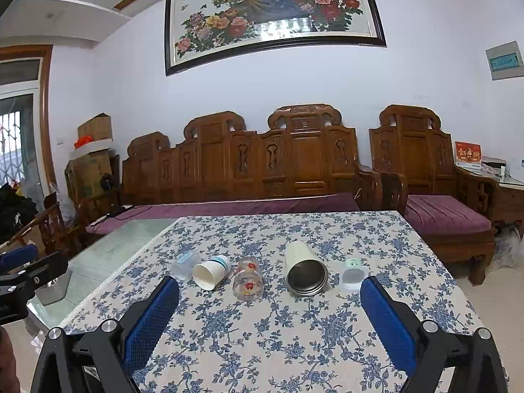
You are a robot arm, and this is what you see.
the white paper cup at (211, 272), width
Answer in centimeters.
6.0 cm
How far away does the floral cloth at (281, 365) sit from the point where this was shot? Answer in centimeters.
30.5 cm
